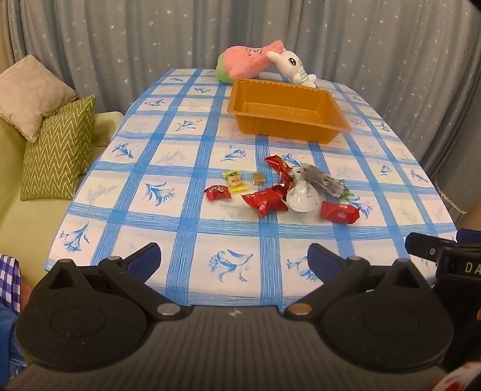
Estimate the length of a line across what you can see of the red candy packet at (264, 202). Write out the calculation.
Physical span ~ 3.5 cm
Edge pixels: (261, 190), (267, 213)
Span in pixels = sqrt((267 - 261)**2 + (213 - 190)**2) = 24 px
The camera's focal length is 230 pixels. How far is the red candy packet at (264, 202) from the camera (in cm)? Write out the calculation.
Distance from the camera = focal length * physical span / span in pixels = 230 * 3.5 / 24 = 33.5 cm
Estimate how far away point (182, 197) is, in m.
0.355
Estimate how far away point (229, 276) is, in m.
0.269
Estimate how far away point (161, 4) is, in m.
0.652
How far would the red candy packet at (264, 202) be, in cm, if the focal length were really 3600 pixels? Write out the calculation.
Distance from the camera = focal length * physical span / span in pixels = 3600 * 3.5 / 24 = 525.0 cm
